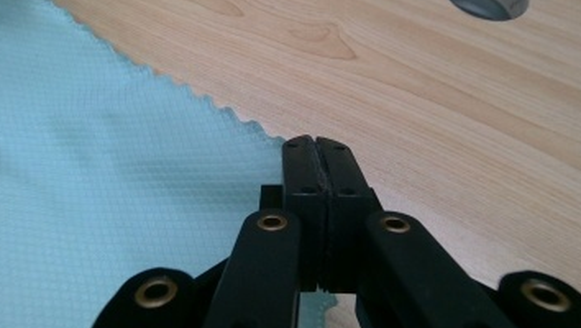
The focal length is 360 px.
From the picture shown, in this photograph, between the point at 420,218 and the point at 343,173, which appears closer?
the point at 343,173

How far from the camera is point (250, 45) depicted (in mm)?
186

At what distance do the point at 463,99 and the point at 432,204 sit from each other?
0.06m

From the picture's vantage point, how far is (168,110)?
5.96 inches

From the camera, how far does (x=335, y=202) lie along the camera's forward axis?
0.259 ft

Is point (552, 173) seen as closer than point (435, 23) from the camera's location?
Yes

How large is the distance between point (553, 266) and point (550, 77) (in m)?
0.10

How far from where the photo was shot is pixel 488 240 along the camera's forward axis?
5.68 inches

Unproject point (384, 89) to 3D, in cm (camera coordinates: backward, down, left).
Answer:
(-17.7, -3.7, -4.7)

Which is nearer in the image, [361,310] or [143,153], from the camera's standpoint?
[361,310]

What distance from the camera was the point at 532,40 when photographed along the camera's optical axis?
0.644 ft

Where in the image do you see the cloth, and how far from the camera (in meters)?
(59,164), 0.150 meters

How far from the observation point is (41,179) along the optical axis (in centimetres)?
14.8

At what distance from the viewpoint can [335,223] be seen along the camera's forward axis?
8.0 centimetres

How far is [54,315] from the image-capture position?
0.12 m

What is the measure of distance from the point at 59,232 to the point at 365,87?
14.8 centimetres

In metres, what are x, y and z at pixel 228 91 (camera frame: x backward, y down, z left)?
(-0.172, -0.036, 0.030)
